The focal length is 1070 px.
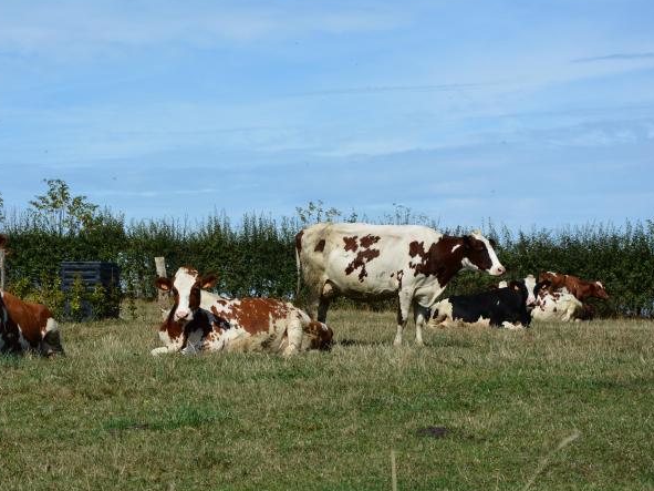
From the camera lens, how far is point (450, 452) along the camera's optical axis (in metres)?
9.86

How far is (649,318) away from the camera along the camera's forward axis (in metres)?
31.5

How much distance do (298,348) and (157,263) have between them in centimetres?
698

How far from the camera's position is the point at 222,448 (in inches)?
389

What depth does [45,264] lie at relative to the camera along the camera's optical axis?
1231 inches

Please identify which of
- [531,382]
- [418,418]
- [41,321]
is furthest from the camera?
[41,321]

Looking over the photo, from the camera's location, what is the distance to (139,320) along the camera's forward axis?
82.7 feet

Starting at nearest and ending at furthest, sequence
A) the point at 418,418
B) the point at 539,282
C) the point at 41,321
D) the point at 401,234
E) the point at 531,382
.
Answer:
the point at 418,418 < the point at 531,382 < the point at 41,321 < the point at 401,234 < the point at 539,282

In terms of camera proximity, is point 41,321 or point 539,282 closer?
point 41,321

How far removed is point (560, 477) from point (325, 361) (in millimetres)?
6009

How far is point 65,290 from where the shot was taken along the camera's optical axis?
2585 centimetres

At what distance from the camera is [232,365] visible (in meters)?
14.4

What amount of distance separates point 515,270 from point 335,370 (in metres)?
19.1

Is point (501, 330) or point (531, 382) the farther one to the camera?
point (501, 330)

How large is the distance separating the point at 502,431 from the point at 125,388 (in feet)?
15.0

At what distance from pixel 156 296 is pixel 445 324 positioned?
10373 mm

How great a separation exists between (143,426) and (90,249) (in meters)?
21.4

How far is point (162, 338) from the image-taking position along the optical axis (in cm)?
1655

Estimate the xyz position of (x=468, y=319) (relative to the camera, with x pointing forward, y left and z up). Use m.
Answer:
(25.92, -3.44, -1.80)

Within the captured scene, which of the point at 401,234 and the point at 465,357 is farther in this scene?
the point at 401,234

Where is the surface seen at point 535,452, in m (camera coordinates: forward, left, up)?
(9.89, -1.93, -1.92)

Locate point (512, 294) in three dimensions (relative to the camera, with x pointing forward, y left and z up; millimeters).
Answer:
(26083, -4541, -1190)

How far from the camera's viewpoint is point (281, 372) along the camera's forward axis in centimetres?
1379
